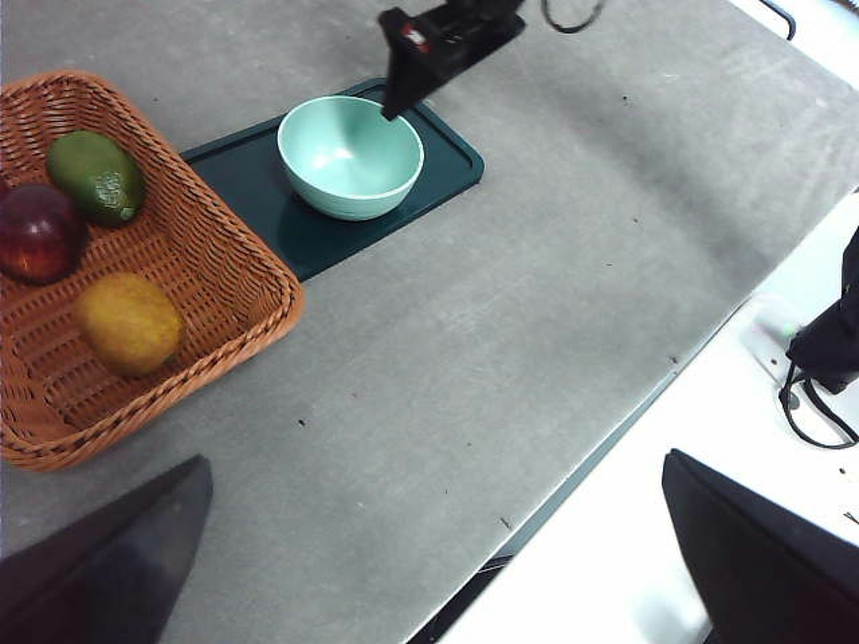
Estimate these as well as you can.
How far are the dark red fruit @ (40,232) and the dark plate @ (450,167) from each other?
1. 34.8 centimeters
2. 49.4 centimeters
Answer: 1. 34.8 centimeters
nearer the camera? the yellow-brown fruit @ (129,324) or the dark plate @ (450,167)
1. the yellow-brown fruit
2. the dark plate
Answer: 1. the yellow-brown fruit
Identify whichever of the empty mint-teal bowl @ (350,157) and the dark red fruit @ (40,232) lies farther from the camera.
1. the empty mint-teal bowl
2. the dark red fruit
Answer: 1. the empty mint-teal bowl
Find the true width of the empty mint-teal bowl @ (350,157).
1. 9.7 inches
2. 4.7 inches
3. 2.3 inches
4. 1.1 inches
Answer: 2. 4.7 inches
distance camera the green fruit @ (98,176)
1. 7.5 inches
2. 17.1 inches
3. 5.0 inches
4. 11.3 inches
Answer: 2. 17.1 inches
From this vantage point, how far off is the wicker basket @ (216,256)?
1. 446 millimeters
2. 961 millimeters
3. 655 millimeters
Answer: 1. 446 millimeters
